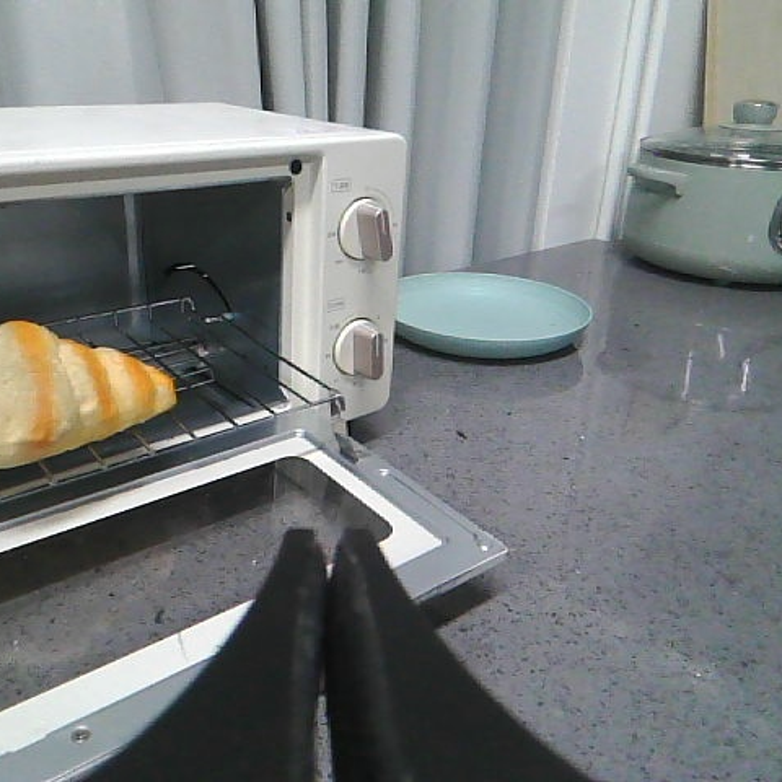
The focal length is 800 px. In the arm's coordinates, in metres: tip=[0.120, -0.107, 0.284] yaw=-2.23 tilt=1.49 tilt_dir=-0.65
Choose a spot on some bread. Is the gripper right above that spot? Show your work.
Bread: pixel (18, 395)
Where the gripper would land: below the image
Error right in the image ≈ -0.131 m
Error up in the image ≈ 0.203 m
Image right, in the arm's axes = (cos(yaw), sin(yaw)) = (cos(-2.23), sin(-2.23)) = (-0.612, -0.790)
Image up, in the arm's axes = (-sin(yaw), cos(yaw)) = (0.790, -0.612)
Move = error right × image right + error up × image up = -0.131 × (-0.612, -0.790) + 0.203 × (0.790, -0.612) = (0.241, -0.021) m
New position = tip + move = (0.120, -0.107) + (0.241, -0.021) = (0.361, -0.128) m
Length of the move = √(0.241² + (-0.021)²) = 0.242 m
Lined up (within 0.02 m)? 0.242 ≥ 0.02, so no
